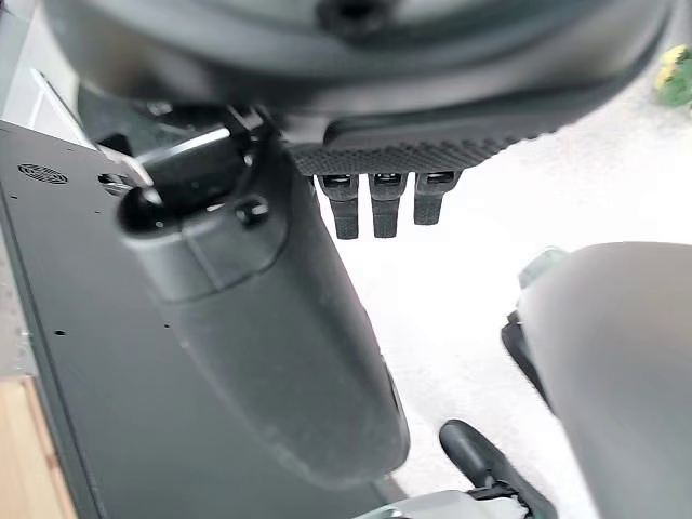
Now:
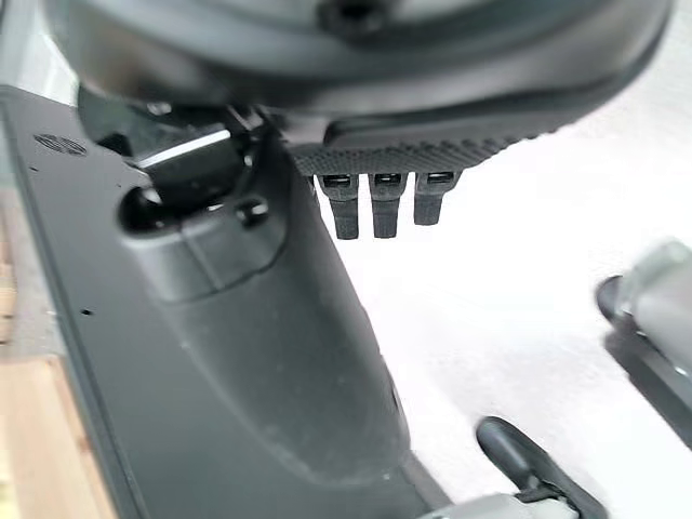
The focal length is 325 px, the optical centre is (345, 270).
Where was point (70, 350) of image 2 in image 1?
[41, 371]
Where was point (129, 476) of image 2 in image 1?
[96, 488]
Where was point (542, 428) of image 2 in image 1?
[498, 431]
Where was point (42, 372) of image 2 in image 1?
[15, 392]
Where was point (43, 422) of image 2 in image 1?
[14, 438]
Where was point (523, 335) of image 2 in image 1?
[478, 343]
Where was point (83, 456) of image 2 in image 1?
[52, 471]
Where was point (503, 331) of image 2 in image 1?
[460, 339]
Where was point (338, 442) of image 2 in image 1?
on the gripper
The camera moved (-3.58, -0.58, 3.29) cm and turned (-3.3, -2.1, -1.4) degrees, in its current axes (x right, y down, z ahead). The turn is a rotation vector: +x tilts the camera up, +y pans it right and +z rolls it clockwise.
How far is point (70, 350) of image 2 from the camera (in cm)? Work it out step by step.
Same point in image 1: (41, 371)
Lens distortion: small
Corrected for the turn = (41, 371) rotated by (3.3, 2.1, 1.4) degrees = (65, 341)
Parallax in y = 341 - 350 = -9 px, too small to triangulate
Depth by eye ~ 42.7 cm
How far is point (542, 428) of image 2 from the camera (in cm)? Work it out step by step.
Same point in image 1: (498, 431)
Lens distortion: small
Corrected for the turn = (498, 431) rotated by (3.3, 2.1, 1.4) degrees = (505, 415)
Parallax in x = 505 - 542 = -37 px
Pixels from centre = 505 - 345 = 160 px
Depth = (focal length * move right - pixels from centre * move ahead) / parallax = (325 * (-3.58) - 160 * 3.29) / (-37) = (-1163.5 - 526.4) / (-37) = -1689.9 / (-37) = 45.7 cm
